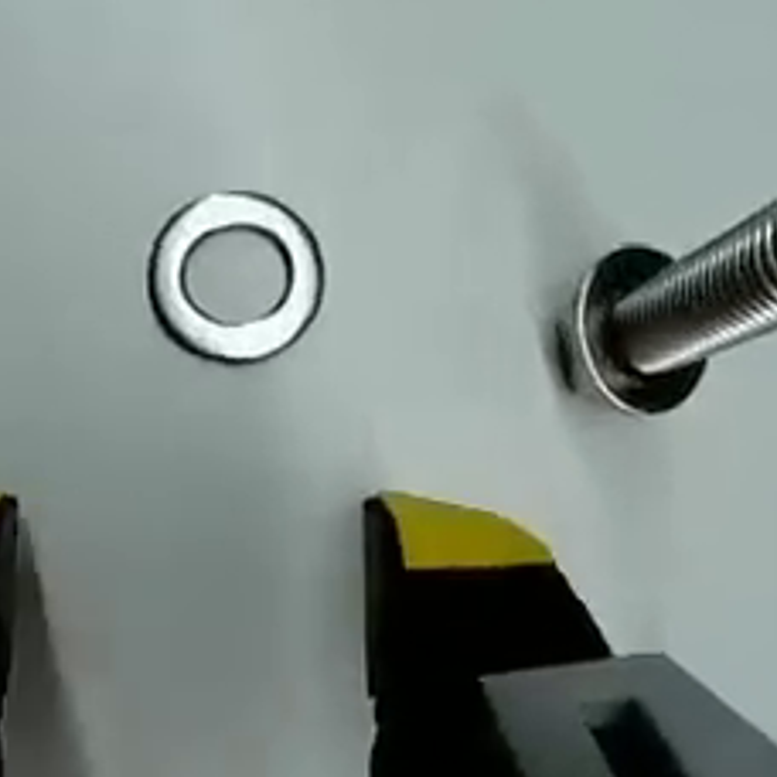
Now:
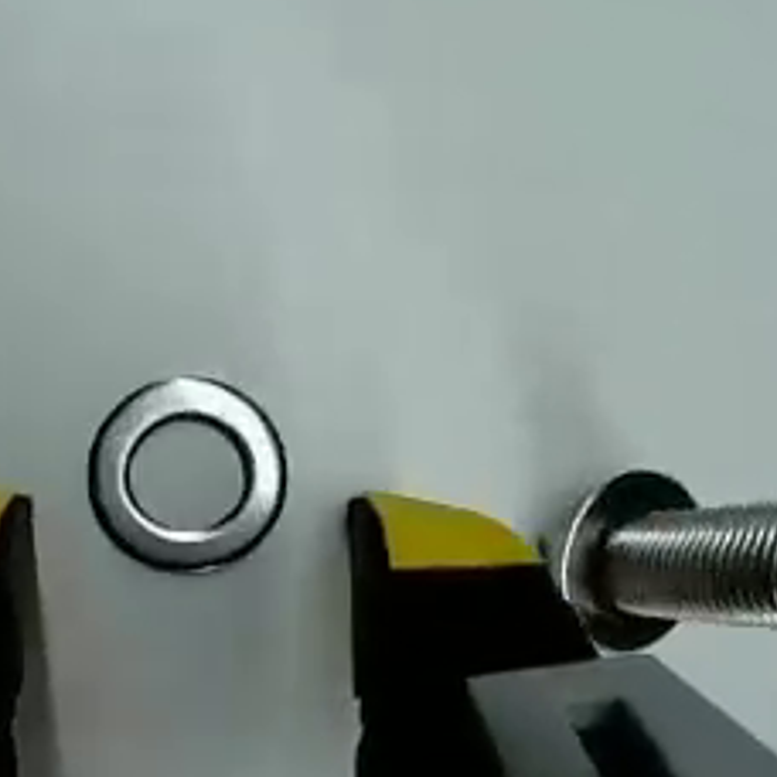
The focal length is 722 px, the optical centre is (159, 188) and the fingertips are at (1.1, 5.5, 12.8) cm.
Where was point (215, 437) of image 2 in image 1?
[259, 243]
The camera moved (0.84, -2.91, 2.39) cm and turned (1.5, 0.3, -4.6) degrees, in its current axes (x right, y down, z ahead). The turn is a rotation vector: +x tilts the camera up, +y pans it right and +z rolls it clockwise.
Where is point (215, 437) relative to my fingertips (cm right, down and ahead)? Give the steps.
In image 1: (259, 243)
Lens distortion: small
Corrected for the turn = (259, 243) rotated by (-1.5, -0.3, 4.6) degrees = (250, 270)
Parallax in y = 270 - 437 = -167 px
Pixels from centre = 270 - 188 = 82 px
Depth = (focal length · move down - pixels from centre · move ahead) / parallax = (722 · (-2.91) - 82 · 2.39) / (-167) = (-2101.02 - 195.98) / (-167) = -2297 / (-167) = 13.8 cm
Right of the camera ≈ 1.1 cm
Down from the camera ≈ 5.0 cm
From the fingertips = (right, down, depth) - fingertips = (1.1, 5.0, 13.8) - (1.1, 5.5, 12.8) = (0.0, -0.5, 1.0) cm
Between the fingers? maybe
